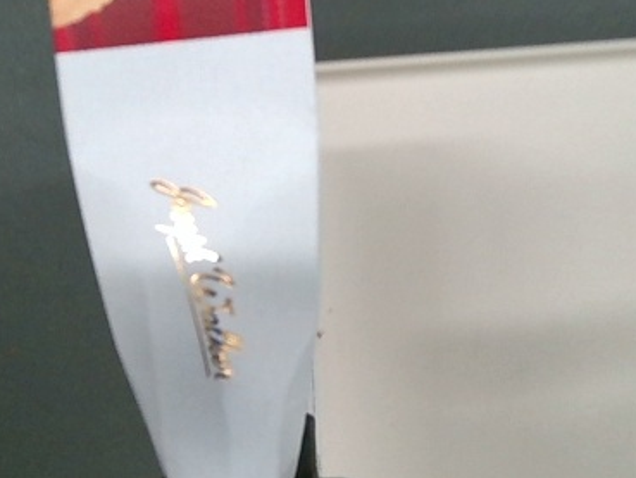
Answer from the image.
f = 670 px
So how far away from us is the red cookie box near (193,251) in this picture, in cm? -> 10 cm
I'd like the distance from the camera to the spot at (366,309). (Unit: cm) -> 33 cm
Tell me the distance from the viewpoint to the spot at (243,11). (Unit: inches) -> 4 in
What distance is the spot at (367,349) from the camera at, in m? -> 0.34 m
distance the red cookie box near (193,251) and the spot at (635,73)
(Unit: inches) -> 12 in
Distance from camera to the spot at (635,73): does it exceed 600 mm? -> no
